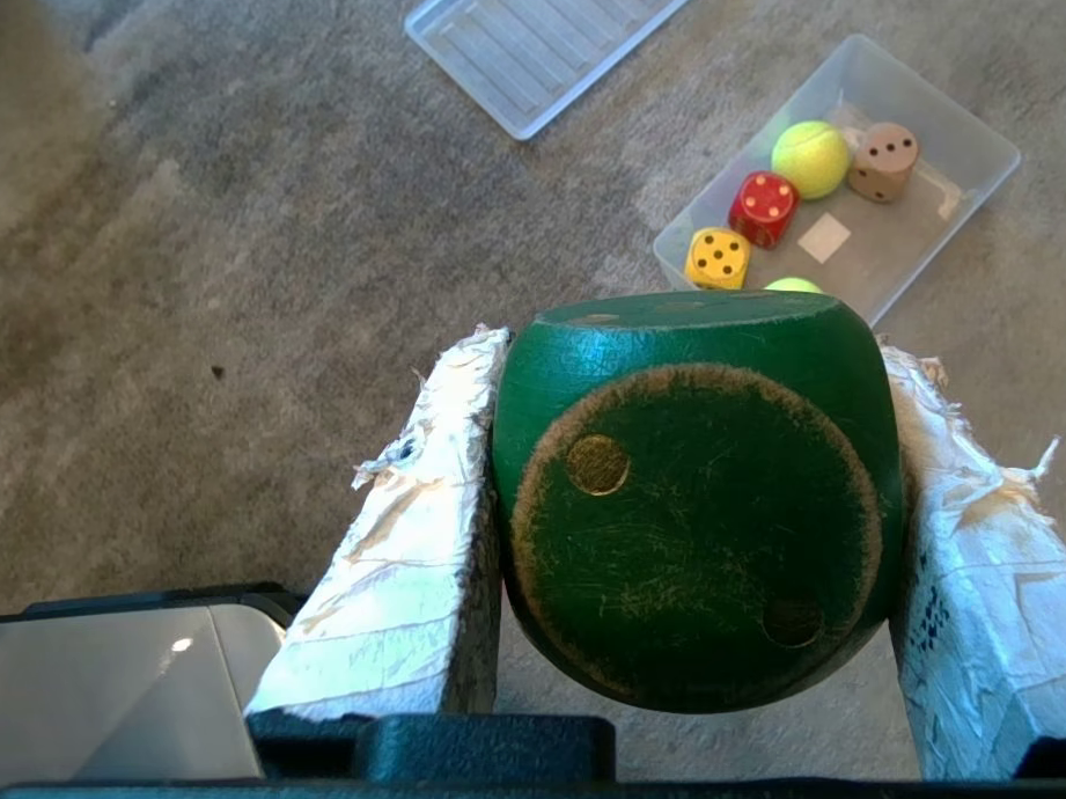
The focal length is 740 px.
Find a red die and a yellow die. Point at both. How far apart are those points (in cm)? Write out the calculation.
Red die: at (765, 203), depth ≈ 62.7 cm
Yellow die: at (719, 247), depth ≈ 62.4 cm
Difference in the image plane ≈ 5.5 cm
Depth difference = 62.7 - 62.4 = 0.3 cm
Straight-line distance = √(difference in the image plane² + depth difference²) = √(5.5² + 0.3²) = 5.5 cm
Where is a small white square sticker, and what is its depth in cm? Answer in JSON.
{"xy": [828, 235], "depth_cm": 67.1}
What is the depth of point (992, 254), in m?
0.67
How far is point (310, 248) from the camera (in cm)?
70.4
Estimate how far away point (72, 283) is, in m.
0.71
